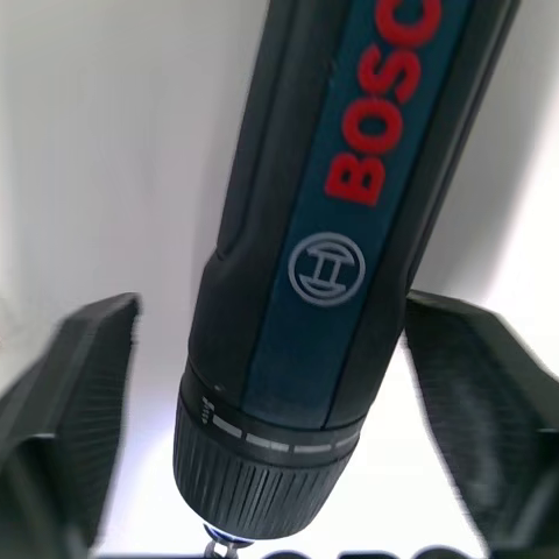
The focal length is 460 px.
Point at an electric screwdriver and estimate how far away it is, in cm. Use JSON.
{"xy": [367, 90], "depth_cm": 6.6}
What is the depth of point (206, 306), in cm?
9.1
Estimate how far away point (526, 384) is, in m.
0.07
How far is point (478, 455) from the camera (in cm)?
7.3
